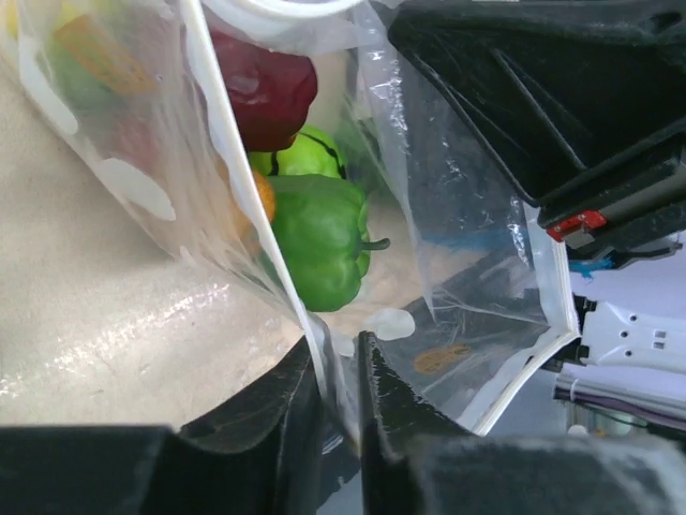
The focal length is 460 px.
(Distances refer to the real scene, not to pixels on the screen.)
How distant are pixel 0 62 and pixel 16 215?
0.254 ft

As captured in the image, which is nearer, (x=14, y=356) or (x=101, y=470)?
(x=101, y=470)

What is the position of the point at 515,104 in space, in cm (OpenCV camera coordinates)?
(5.7, -5.0, 15.0)

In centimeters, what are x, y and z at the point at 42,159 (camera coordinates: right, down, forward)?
(-16.4, -5.3, 25.9)

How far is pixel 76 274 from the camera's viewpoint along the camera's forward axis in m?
0.274

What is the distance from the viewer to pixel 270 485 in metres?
0.059

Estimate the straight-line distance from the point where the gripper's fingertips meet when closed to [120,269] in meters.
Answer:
0.199

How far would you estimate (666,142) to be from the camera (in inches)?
4.88

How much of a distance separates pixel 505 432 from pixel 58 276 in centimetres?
63.3

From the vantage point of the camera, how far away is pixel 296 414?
8.4 centimetres

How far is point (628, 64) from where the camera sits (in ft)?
0.406

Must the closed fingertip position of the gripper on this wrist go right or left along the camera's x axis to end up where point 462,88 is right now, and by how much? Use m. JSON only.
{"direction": "right", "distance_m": 0.041}

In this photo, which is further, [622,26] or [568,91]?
[568,91]

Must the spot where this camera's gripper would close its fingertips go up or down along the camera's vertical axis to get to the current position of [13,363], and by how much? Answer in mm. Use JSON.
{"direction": "down", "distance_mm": 32}

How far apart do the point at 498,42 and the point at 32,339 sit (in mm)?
274

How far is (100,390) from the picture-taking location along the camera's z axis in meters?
0.288

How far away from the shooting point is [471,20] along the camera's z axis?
0.455 feet

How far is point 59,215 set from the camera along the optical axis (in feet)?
0.874

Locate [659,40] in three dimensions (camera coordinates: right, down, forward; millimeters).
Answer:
(79, -54, 110)

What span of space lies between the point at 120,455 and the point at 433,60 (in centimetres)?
15.4

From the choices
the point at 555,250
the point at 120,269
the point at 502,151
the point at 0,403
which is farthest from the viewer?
the point at 120,269

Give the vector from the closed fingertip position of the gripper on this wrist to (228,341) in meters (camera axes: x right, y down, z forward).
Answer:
(-0.085, 0.038, 0.201)

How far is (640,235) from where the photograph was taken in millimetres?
137

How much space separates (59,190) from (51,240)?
0.094ft

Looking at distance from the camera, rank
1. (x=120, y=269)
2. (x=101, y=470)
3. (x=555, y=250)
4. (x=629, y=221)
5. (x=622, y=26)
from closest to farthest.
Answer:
(x=101, y=470)
(x=622, y=26)
(x=629, y=221)
(x=555, y=250)
(x=120, y=269)

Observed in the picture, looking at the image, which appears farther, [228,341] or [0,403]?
[228,341]

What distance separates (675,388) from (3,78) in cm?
87.2
